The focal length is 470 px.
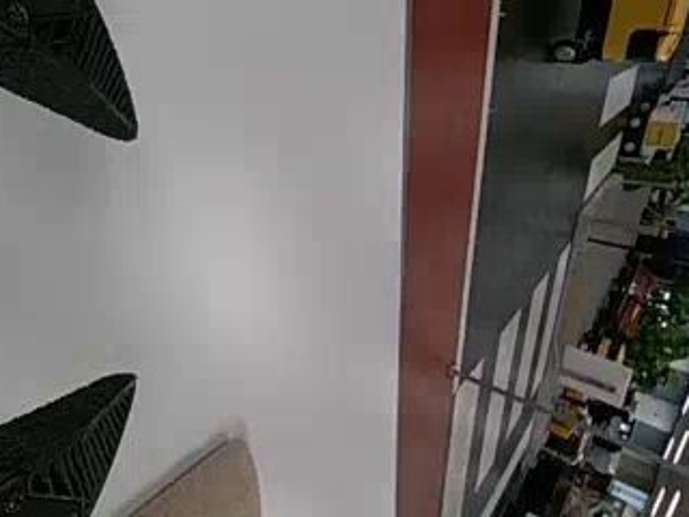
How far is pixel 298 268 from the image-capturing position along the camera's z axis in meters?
0.408

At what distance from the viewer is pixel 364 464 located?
2.038 feet

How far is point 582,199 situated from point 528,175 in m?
2.642

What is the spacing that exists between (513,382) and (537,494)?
3.650 metres

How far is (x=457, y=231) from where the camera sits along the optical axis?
9.828 feet

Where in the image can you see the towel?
[207,485]

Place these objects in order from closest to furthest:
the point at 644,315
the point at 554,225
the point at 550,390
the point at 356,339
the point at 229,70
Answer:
1. the point at 229,70
2. the point at 356,339
3. the point at 554,225
4. the point at 550,390
5. the point at 644,315

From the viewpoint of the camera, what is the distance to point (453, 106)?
2511 millimetres

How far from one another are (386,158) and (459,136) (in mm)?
2354

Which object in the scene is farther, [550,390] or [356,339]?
[550,390]

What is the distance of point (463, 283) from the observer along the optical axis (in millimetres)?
3328

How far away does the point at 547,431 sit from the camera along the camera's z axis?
8.086m

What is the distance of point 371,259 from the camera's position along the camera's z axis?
50.1cm

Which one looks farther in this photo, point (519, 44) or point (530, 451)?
point (530, 451)

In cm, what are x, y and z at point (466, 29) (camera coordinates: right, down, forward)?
(61.9, -117.4, 240.1)

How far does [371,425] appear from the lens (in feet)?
1.994

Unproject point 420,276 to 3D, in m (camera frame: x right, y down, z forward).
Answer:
(0.435, 0.106, 2.710)

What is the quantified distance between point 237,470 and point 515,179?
367.5 cm
